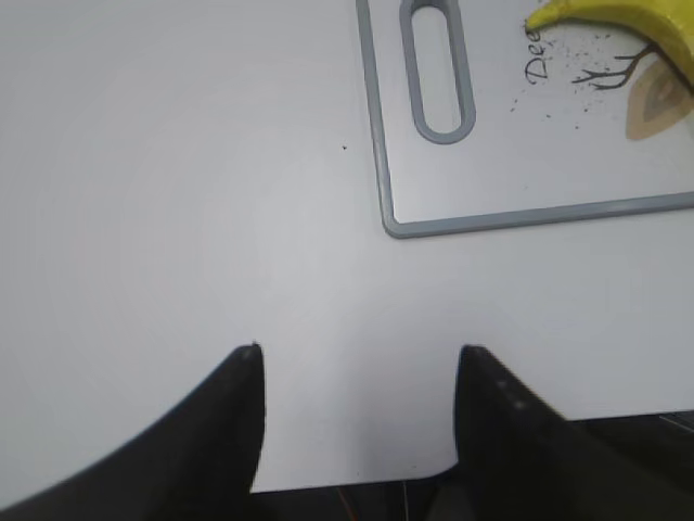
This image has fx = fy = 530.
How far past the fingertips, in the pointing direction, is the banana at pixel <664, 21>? 0.246 m.
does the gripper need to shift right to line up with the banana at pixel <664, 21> Yes.
